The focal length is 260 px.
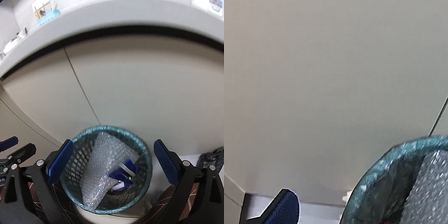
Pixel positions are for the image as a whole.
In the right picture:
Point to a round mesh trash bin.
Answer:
(362, 195)

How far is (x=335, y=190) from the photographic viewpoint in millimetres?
573

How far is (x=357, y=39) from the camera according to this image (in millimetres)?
228

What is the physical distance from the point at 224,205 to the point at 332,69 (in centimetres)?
53.1

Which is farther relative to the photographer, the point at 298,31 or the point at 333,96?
the point at 333,96

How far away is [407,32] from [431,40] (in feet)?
0.077

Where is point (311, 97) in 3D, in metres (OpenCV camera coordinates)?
(-0.029, -0.017, 0.304)

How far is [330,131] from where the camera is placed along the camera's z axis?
36.3 centimetres

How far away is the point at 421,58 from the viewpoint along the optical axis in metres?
0.231

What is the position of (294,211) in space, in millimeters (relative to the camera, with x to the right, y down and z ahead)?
(-20, 43, 109)

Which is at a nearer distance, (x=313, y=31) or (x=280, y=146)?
(x=313, y=31)

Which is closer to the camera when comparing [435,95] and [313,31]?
[313,31]

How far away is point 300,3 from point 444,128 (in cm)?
23.6

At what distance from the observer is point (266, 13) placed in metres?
0.215

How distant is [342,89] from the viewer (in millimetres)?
286

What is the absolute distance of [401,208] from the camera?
0.466m

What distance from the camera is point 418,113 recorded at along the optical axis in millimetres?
300

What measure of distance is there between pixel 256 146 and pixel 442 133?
30.6 centimetres
